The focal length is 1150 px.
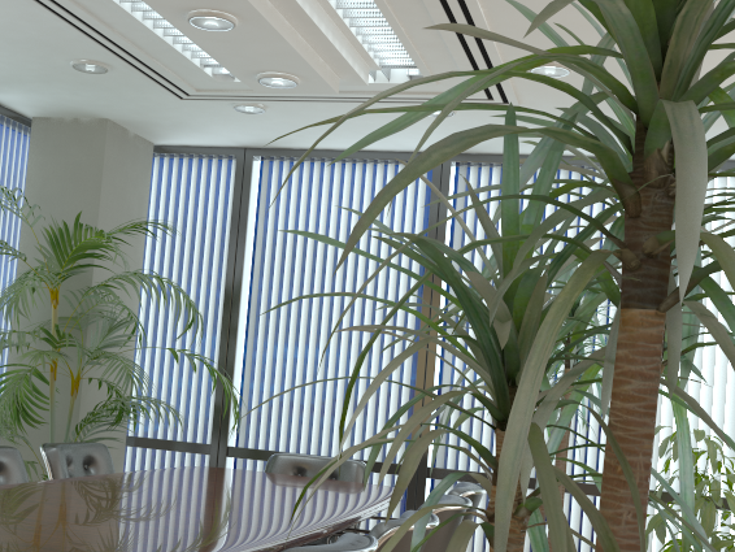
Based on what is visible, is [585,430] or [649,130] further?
[585,430]

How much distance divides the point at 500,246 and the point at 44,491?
12.6 ft

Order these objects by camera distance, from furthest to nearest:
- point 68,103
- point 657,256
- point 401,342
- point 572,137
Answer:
1. point 401,342
2. point 68,103
3. point 657,256
4. point 572,137

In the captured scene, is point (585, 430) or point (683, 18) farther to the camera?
point (585, 430)

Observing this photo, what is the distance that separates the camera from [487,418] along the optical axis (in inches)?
321

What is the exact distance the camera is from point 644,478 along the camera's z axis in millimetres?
1145

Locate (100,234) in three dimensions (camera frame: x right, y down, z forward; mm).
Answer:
(-1592, -247, 6776)

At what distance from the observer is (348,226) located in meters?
8.61

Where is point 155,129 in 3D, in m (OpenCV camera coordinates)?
(-1.54, -1.06, 8.30)

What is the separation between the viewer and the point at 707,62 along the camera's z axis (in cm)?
577

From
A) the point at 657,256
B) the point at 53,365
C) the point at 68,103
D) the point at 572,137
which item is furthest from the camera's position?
the point at 68,103

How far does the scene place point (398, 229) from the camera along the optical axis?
27.8 feet

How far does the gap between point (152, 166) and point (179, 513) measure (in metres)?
5.02

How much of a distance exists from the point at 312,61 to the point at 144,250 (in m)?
3.71

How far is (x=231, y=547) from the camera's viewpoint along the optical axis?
3.71 metres

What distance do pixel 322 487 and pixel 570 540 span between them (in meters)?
5.08

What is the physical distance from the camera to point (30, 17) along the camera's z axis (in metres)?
5.83

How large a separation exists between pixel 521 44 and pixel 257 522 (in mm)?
3400

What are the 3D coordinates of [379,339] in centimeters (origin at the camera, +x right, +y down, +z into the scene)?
(9, 47, 838)

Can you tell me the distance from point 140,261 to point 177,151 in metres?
0.90

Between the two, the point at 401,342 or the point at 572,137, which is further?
the point at 401,342

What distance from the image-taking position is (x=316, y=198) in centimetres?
863

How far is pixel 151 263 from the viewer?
29.4 ft
